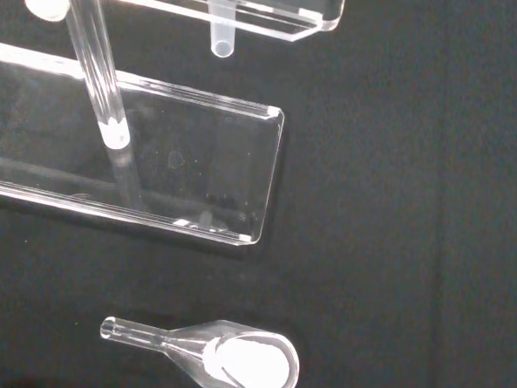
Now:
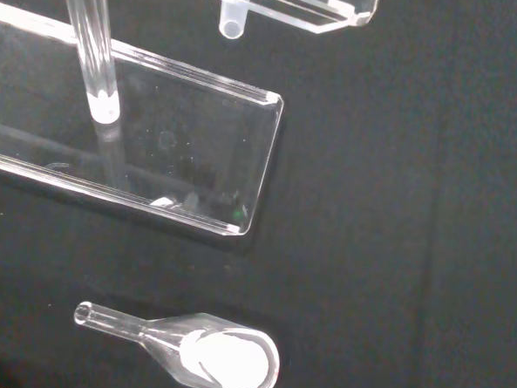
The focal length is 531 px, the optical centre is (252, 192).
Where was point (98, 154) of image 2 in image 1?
[114, 181]
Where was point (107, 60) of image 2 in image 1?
[113, 90]
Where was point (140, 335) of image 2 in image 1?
[163, 345]
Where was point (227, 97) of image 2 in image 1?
[230, 115]
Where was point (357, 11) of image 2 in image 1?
[324, 18]
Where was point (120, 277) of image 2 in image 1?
[141, 292]
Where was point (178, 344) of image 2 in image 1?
[200, 352]
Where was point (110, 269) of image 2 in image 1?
[130, 286]
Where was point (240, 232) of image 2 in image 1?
[251, 241]
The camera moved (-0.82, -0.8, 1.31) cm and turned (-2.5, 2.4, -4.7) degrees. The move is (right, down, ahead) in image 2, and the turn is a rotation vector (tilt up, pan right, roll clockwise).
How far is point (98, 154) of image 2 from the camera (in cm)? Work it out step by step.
Same point in image 1: (114, 181)
Lens distortion: small
Without the rotation = (114, 181) rotated by (2.5, -2.4, 4.7) degrees = (92, 145)
Parallax in y = 145 - 154 = -9 px, too small to triangulate
Depth by eye ≈ 30.7 cm
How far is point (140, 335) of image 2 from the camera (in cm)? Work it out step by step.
Same point in image 1: (163, 345)
Lens distortion: small
Without the rotation = (163, 345) rotated by (2.5, -2.4, 4.7) degrees = (130, 313)
Parallax in y = 313 - 335 = -22 px
Pixels from centre = 313 - 192 = 121 px
Depth = (focal length · move down - pixels from centre · move ahead) / parallax = (531 · (-0.8) - 121 · 1.31) / (-22) = (-424.8 - 158.51) / (-22) = -583.31 / (-22) = 26.5 cm
